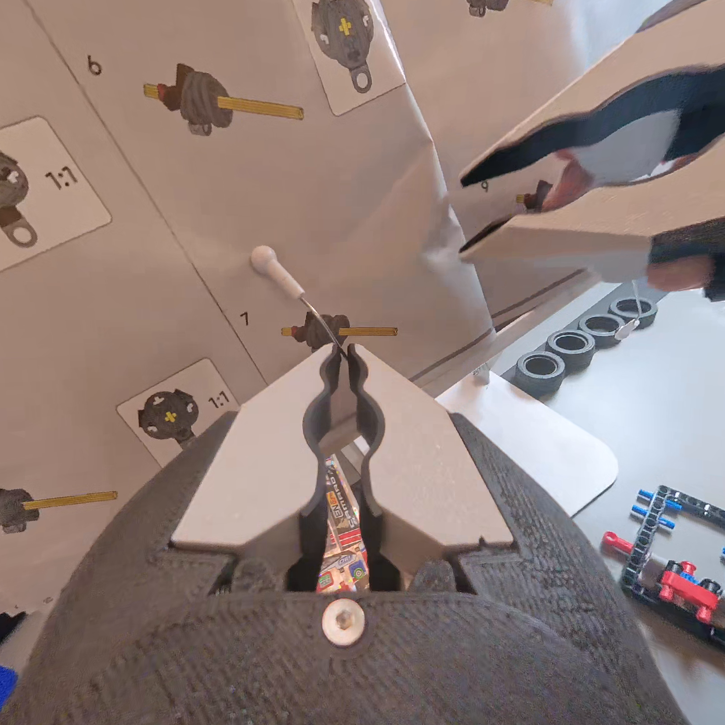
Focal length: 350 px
Please report the distance between the lens and pixel x=498, y=416. Answer in cm. Roughly is fine. Write numbers in words. Thirty-five centimetres.
Which is more close to camera, pixel x=683, y=76 or pixel x=607, y=140? Pixel x=683, y=76.
Which one is more in the foreground, pixel x=724, y=503 or pixel x=577, y=230? Pixel x=577, y=230.
Can you measure pixel x=607, y=140 to pixel x=498, y=416 in cm? Roughly is fine. Write numbers in words. Twenty-five centimetres.
Please tell me the depth of pixel x=62, y=263 as seen from the camera. Answer in cm. Roughly is fine. Write numbers in words. Twelve centimetres.
What's the depth to pixel x=711, y=352 in cm? Roughly is fine. Write numbers in words. Thirty-six centimetres.
